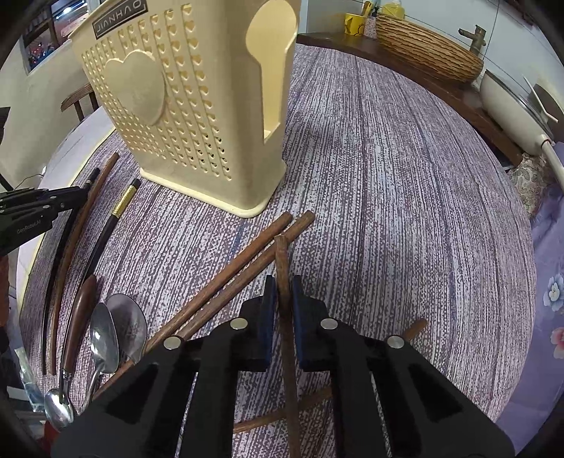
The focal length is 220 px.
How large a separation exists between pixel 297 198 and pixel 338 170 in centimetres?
4.8

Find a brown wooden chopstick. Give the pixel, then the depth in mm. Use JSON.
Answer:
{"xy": [282, 257], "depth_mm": 130}

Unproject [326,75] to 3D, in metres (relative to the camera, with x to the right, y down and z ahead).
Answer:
(0.071, -0.245, 0.283)

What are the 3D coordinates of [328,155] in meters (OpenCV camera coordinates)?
(0.041, -0.064, 0.184)

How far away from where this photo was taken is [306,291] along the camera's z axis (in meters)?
0.13

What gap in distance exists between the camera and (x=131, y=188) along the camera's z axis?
157 mm

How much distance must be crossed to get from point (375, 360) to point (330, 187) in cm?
13.1

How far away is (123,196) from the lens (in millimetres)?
152

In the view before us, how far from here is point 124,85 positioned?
7.4 cm

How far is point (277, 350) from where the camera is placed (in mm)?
110

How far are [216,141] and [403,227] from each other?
0.14 meters

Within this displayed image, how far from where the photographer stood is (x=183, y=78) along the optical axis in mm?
66

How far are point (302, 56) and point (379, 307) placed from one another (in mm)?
443

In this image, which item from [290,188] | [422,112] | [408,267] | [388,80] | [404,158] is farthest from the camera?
[388,80]

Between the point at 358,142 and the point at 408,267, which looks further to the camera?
the point at 358,142

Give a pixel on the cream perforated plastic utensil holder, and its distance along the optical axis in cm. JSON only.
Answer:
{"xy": [197, 105], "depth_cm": 7.8}

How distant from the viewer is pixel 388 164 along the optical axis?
183 mm

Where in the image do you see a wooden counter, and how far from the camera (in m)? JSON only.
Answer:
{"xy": [405, 67], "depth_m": 0.392}

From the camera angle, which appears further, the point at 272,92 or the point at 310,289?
the point at 310,289

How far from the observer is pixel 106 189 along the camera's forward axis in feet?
0.54
